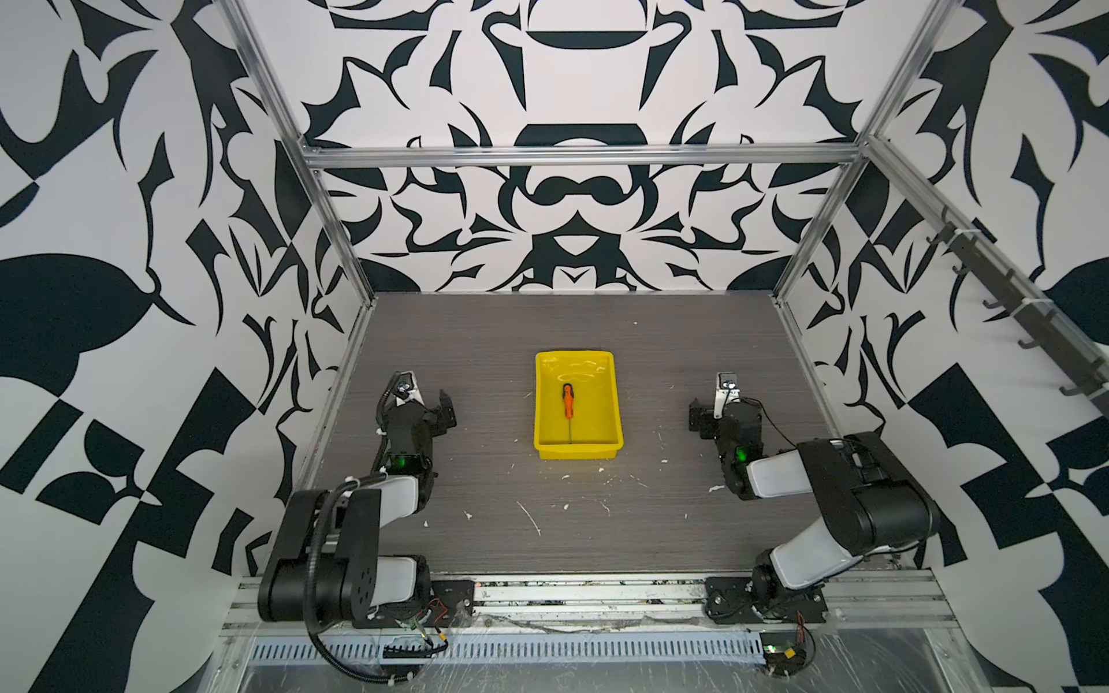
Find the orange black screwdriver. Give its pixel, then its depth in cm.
(568, 391), 100.5 cm
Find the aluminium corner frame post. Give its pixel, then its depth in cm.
(269, 78), 82.4 cm
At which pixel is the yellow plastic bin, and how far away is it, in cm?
(595, 434), 96.7 cm
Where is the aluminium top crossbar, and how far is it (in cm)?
(417, 156), 95.6 cm
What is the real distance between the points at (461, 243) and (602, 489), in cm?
70.6
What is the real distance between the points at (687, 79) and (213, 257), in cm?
91.5
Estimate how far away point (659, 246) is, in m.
1.17
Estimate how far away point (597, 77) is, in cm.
84.9
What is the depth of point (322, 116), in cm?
90.3
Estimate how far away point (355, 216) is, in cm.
107.6
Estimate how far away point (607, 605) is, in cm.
75.6
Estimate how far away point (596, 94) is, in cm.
87.4
